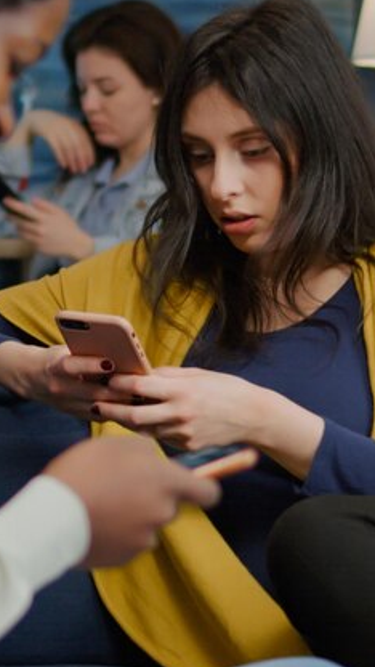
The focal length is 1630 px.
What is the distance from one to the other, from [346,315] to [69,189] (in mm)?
2344

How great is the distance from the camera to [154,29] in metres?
4.02

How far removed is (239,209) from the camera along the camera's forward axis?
189 centimetres

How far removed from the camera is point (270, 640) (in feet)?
5.64

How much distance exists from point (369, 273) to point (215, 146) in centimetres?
24

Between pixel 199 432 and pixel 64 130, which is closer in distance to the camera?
pixel 199 432

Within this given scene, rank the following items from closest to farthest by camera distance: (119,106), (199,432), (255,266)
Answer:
(199,432) < (255,266) < (119,106)

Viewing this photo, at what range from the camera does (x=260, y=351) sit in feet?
6.23

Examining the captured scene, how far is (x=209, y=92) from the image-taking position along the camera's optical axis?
1904 millimetres

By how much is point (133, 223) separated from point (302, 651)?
2212mm

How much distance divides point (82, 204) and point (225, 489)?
232 cm

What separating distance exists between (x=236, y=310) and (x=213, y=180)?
0.17 m

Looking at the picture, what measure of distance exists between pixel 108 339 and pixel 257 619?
341mm

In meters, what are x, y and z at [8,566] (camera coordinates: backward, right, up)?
(-0.72, -0.08, -0.10)

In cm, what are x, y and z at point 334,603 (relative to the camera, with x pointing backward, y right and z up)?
(-155, 14, -26)

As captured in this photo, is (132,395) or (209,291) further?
(209,291)

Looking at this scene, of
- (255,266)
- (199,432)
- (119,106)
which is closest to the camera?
(199,432)

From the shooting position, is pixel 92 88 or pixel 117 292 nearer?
pixel 117 292

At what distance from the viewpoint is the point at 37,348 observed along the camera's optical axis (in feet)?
6.18

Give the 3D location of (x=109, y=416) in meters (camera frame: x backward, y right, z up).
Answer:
(-1.71, -0.08, -0.09)

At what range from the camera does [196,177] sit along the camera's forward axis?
1969mm

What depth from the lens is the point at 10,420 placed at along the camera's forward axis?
194 centimetres

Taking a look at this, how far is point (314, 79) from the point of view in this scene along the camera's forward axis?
6.28 feet
